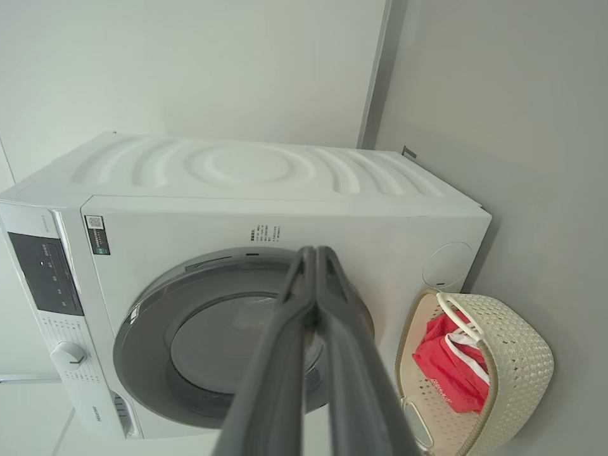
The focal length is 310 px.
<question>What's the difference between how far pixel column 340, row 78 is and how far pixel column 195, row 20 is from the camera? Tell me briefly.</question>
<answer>Around 13.1 cm deeper.</answer>
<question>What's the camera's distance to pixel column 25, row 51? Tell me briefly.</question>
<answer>72.4 cm from the camera.</answer>
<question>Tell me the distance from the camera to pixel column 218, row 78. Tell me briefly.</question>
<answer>Roughly 83.7 cm from the viewpoint.</answer>
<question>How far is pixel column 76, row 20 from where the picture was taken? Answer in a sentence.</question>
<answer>Its depth is about 72.1 cm.</answer>
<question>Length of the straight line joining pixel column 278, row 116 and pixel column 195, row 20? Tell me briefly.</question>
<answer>Estimated: 29.9 cm.</answer>
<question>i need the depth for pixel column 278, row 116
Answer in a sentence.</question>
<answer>The depth is 91.6 cm.</answer>
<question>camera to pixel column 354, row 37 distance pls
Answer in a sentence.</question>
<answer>That's 86.3 cm.</answer>
